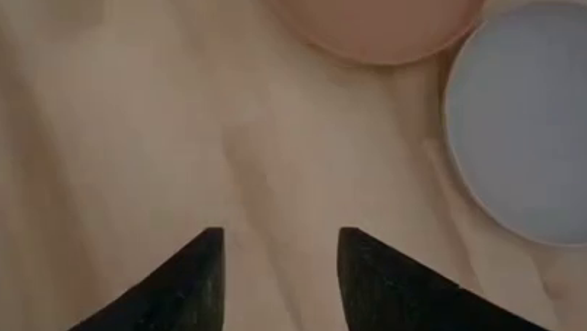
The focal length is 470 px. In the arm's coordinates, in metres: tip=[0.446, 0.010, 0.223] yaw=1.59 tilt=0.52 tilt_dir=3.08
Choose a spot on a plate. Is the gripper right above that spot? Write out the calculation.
Plate: pixel (565, 121)
Where the gripper would land: (248, 252)
Gap right in the image: about 0.257 m
Gap up in the image: about 0.102 m
Image right, in the arm's axes = (cos(yaw), sin(yaw)) = (cos(1.59), sin(1.59)) = (-0.019, 1.000)
Image up, in the arm's axes = (-sin(yaw), cos(yaw)) = (-1.000, -0.019)
Move = gap right * image right + gap up * image up = 0.257 * (-0.019, 1.000) + 0.102 * (-1.000, -0.019) = (-0.107, 0.255) m
New position = tip + move = (0.446, 0.010) + (-0.107, 0.255) = (0.339, 0.265) m
Length of the move = sqrt((-0.107)^2 + 0.255^2) = 0.277 m
Lined up (within 0.02 m)? 0.277 >= 0.02, so no
